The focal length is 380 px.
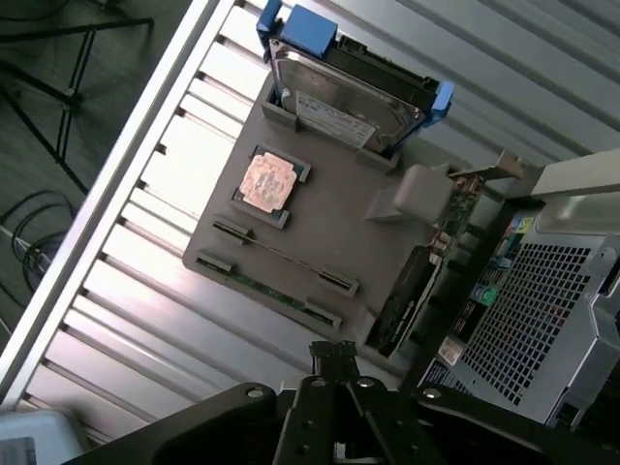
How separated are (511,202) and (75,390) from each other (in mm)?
457

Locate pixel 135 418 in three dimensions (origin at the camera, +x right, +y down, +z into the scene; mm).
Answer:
(-171, 178, 372)

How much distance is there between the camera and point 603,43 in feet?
1.217

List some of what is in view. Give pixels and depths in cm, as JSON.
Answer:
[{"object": "chip", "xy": [266, 178], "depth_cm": 34.7}, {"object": "hard drive", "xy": [339, 92], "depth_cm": 23.3}]

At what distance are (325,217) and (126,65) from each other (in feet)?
3.690

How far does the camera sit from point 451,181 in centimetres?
22.6

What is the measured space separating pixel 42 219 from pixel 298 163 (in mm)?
1173

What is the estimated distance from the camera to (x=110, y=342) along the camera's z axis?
1.216 feet

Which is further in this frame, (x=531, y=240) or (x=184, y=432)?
(x=531, y=240)

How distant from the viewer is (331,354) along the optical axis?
0.137m

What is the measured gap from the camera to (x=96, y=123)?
1.176m

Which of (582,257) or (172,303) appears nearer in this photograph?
(582,257)

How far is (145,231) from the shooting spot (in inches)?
14.53

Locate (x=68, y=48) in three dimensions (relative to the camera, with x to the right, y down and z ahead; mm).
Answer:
(-736, -576, 1153)

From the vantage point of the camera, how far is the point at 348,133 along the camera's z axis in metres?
0.306

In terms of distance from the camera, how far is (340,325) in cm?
36.2

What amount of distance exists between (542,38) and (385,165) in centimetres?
21.5
